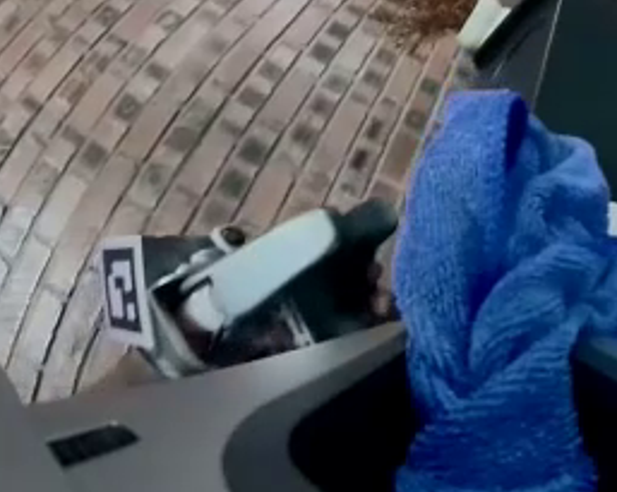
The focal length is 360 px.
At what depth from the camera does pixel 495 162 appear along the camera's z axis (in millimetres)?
87

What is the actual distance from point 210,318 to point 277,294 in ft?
0.15

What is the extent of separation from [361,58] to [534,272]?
76.8cm

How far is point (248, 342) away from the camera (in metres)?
0.23

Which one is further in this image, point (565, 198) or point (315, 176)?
point (315, 176)

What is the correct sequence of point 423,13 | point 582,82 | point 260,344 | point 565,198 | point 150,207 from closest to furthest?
1. point 565,198
2. point 582,82
3. point 260,344
4. point 423,13
5. point 150,207

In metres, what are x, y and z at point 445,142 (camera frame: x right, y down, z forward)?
(0.038, -0.030, 0.098)

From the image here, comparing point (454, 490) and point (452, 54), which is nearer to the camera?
point (454, 490)

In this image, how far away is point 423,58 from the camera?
746 mm

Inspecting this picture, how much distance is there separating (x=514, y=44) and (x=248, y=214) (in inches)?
21.17

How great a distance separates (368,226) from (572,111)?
0.14 meters

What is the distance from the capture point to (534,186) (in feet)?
0.29

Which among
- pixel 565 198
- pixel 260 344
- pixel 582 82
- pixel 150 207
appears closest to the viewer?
pixel 565 198

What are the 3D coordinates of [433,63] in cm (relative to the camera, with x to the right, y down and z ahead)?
(26.5, -42.5, 74.6)

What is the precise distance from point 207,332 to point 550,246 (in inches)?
7.39

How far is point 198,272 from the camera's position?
0.22 metres

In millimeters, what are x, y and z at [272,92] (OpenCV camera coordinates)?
(-85, -290, 706)

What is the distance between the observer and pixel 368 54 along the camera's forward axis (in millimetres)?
736

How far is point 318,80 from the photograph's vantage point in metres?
0.72

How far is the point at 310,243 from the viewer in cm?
17.8

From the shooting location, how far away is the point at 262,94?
703 millimetres
